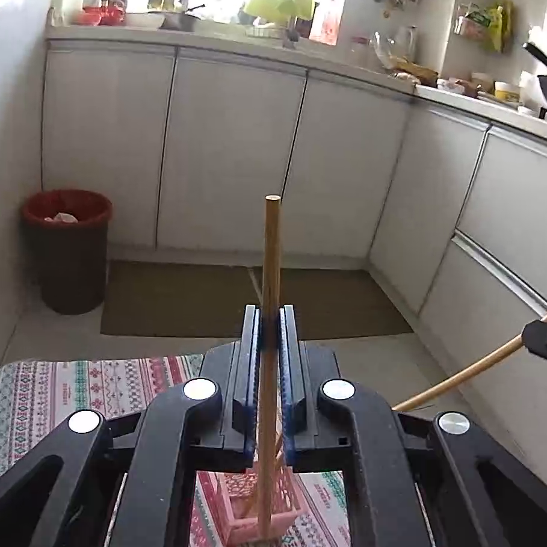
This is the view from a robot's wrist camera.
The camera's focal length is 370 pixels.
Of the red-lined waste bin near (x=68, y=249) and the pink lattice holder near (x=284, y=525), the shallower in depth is the pink lattice holder.
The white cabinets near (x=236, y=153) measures 39.6 centimetres across.
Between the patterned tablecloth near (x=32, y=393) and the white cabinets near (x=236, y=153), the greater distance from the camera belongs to the white cabinets.
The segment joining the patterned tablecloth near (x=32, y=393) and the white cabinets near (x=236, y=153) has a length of 91.5 centimetres.
